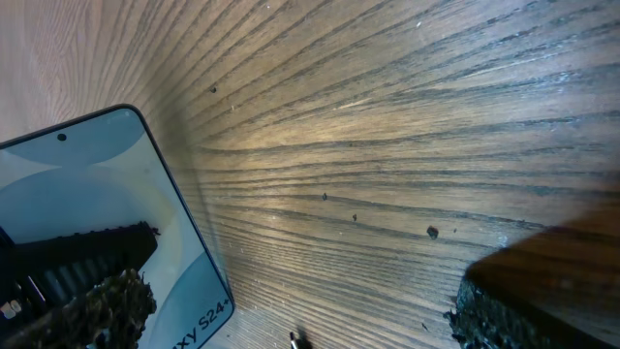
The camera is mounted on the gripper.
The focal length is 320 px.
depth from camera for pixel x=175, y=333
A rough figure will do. about 0.19 m
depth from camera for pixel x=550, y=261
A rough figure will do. about 0.08 m
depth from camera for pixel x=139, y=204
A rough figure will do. about 0.17 m
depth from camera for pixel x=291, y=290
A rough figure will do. about 0.17 m
